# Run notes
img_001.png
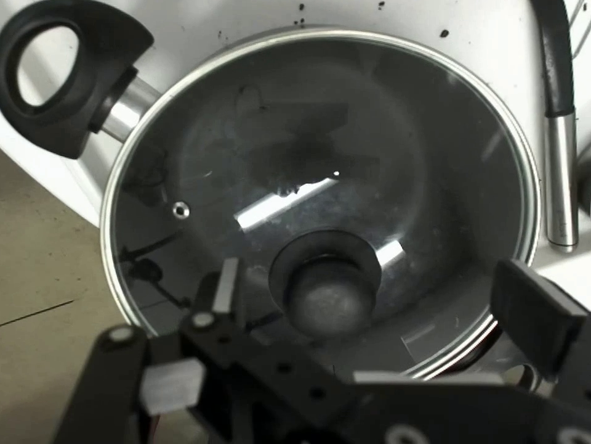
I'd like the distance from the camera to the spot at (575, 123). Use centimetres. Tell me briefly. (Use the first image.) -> Depth: 35.4 cm.
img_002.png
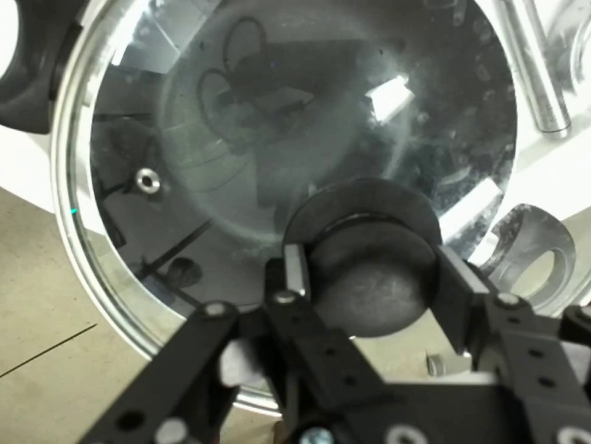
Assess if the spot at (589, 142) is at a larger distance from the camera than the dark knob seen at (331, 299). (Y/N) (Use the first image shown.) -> Y
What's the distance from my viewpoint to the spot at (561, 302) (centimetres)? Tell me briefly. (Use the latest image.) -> 21.9 cm.
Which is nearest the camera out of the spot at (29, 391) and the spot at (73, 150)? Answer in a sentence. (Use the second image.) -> It looks like the spot at (73, 150) is nearer.
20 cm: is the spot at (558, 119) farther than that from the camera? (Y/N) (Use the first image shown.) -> Y
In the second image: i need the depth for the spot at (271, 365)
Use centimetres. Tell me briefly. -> 12.0 cm, roughly.
